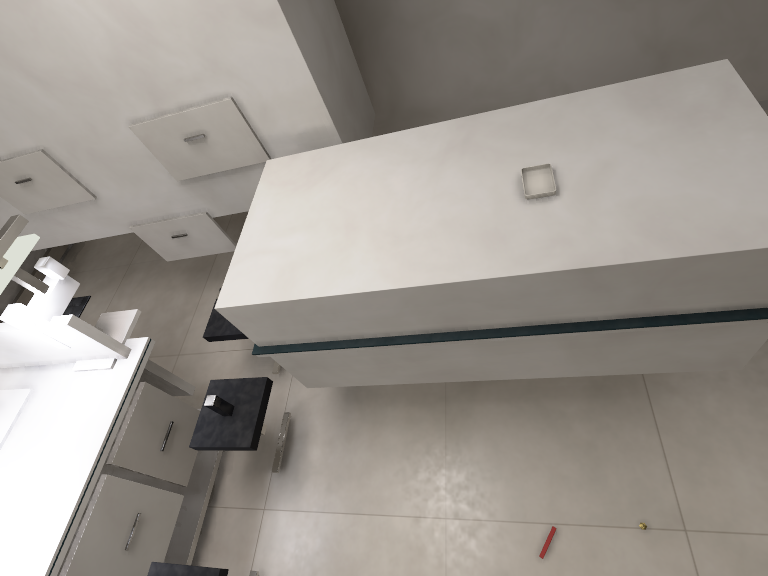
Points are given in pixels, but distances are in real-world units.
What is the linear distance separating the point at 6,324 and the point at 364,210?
166.1cm

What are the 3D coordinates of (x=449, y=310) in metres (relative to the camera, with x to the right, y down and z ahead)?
(0.228, 0.078, 1.496)

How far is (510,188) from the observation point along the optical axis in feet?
4.943

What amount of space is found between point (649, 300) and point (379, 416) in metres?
1.564

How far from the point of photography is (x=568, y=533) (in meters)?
1.888

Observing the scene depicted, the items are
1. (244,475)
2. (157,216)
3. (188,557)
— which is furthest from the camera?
(157,216)

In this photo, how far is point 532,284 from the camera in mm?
1332

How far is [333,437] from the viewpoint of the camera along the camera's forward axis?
2470 mm

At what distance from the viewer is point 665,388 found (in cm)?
209.5

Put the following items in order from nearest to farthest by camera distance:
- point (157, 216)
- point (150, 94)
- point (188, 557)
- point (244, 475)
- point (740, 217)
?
point (740, 217), point (150, 94), point (188, 557), point (244, 475), point (157, 216)

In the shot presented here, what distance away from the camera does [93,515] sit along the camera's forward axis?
1684 millimetres

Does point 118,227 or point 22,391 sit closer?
point 22,391

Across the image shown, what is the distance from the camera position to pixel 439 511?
2.091 meters

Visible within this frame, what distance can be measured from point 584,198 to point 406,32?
6.389ft

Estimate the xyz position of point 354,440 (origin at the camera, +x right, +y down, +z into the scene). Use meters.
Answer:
(-0.166, 0.860, 2.422)

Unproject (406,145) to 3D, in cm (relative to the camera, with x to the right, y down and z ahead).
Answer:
(9.6, -60.5, 182.4)

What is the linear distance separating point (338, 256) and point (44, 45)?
160.0cm

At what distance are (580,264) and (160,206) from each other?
7.882 ft

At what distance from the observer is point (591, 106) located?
1.616 metres

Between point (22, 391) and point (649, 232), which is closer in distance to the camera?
point (649, 232)

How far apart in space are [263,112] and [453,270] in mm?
1273

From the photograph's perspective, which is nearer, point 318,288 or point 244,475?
point 318,288

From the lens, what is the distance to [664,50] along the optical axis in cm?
268.5
